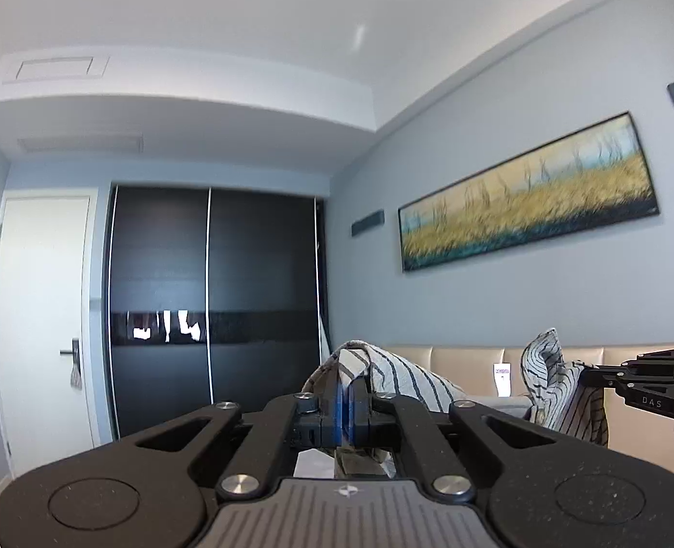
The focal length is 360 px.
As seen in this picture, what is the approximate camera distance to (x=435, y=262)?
189.8 centimetres

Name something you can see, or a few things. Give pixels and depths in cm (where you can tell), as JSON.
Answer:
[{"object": "shirt", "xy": [394, 377]}, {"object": "black sliding wardrobe", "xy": [210, 309], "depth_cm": 252.4}, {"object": "long landscape painting", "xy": [529, 193], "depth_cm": 137.8}, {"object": "white door", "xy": [43, 328], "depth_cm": 185.8}]

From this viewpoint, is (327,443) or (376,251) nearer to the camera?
(327,443)

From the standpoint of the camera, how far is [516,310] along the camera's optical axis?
4.711 feet

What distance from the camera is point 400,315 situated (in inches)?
85.36

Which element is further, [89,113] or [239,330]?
[239,330]

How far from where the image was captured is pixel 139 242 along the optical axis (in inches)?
91.14

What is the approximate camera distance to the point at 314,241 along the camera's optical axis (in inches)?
118.38

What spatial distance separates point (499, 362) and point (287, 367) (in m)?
1.788

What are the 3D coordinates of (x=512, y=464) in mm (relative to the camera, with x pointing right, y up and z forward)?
(35, -38, 59)

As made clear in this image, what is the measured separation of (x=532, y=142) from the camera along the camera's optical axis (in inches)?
53.29

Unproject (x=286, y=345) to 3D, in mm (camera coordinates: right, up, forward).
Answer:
(-403, -560, 2791)

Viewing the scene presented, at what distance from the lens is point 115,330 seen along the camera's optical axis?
7.104 feet

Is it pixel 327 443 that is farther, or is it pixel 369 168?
pixel 369 168

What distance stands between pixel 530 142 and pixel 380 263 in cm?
127.1

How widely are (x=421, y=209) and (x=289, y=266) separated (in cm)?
125.4

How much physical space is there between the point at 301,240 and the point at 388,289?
3.209 feet

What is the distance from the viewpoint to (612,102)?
97.6 cm
